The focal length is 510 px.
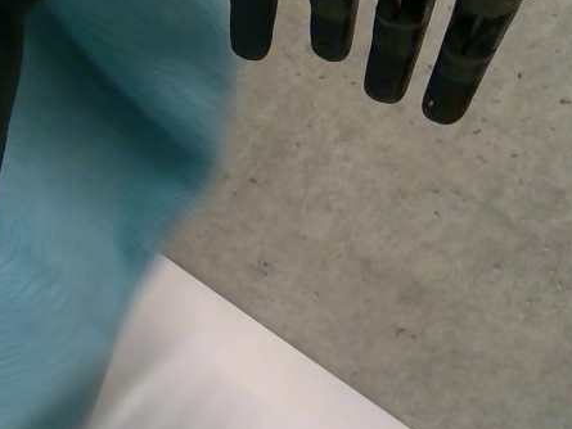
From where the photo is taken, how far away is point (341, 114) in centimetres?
66.1

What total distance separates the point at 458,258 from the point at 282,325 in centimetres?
24.9

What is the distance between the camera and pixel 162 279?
67.9 cm

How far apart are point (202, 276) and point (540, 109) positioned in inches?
18.72

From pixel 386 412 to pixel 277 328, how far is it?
0.187m

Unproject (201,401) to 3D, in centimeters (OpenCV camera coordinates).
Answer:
(-9.1, 20.1, 52.9)

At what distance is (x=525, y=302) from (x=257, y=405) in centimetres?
35.2

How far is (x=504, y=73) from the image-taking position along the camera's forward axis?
2.037 feet

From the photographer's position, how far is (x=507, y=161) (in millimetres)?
633

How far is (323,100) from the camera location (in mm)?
663

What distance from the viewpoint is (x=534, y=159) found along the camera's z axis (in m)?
0.627

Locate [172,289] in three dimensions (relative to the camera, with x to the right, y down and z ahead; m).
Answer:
(-0.153, 0.102, 0.672)

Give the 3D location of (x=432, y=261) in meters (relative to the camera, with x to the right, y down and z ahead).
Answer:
(0.184, 0.060, 0.664)

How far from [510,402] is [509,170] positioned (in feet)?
0.974

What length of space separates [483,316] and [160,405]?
0.416 meters

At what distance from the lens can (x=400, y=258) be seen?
0.672 m

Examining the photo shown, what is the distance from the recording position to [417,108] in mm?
644

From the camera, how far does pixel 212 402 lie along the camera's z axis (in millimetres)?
537
